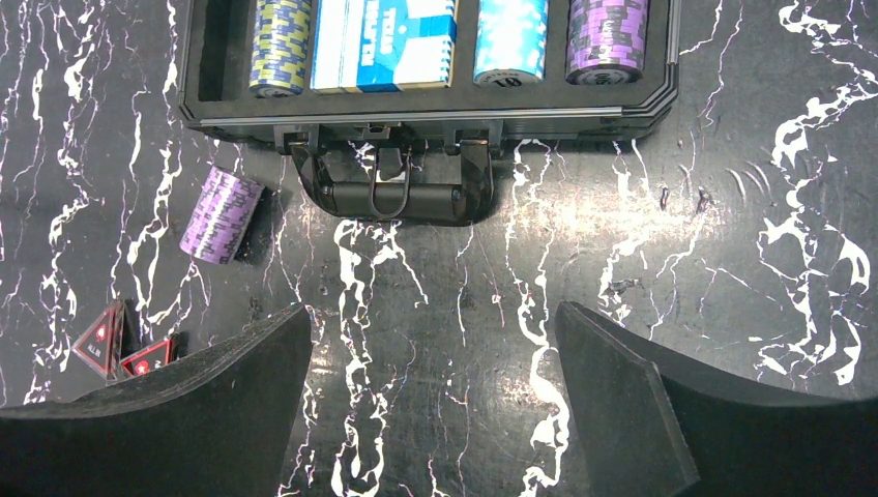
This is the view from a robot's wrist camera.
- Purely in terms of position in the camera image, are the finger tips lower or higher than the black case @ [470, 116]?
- The finger tips are lower in the camera image.
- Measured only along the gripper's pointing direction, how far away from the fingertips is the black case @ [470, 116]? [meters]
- About 0.145 m, forward only.
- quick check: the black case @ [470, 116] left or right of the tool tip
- For the black case @ [470, 116], it's right.
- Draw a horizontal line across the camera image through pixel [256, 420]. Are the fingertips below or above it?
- The fingertips appear above pixel [256, 420] in the camera image.
